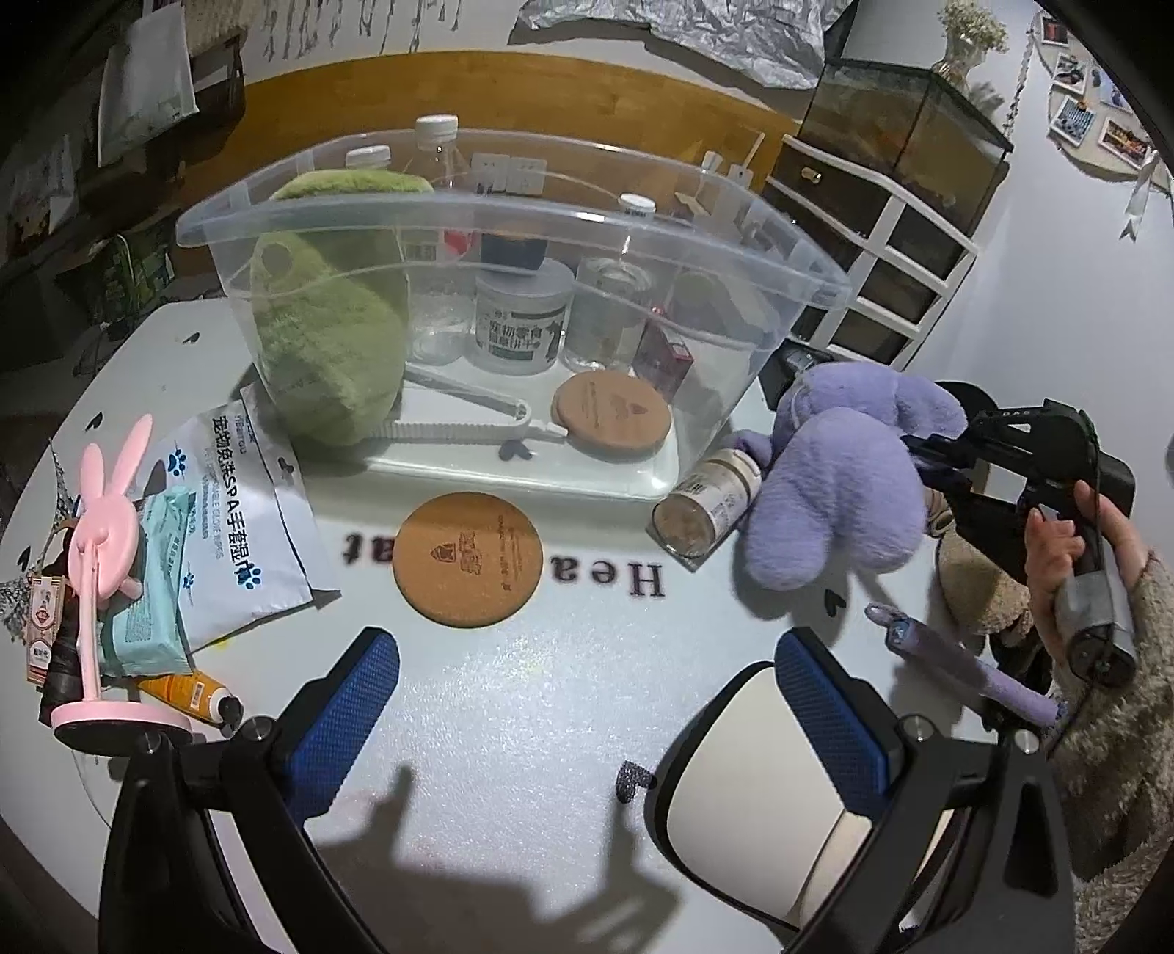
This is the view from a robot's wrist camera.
- Turning the photo upside down by spinning it 180 degrees, on which side would the purple plush toy appear, right or left?
1: right
2: left
- 2
- Is the green plush most distant from the left or right edge of the photo?
1: left
2: right
- 2
- If the purple plush toy were moved halfway toward the white pouch, would it then be right of the white pouch in the camera's view?
1: yes
2: no
- 1
- Looking at this photo's reflection in a mirror, which side of the picture is the white pouch on, left or right?
1: left
2: right
- 2
- Reading the photo left to right like a line of English text, do you come to the green plush before or after the photo's centre?
1: before
2: after
- 1
- Scanning this photo from top to bottom, which of the green plush or the purple plush toy do you reach last?
1: the green plush
2: the purple plush toy
- 2
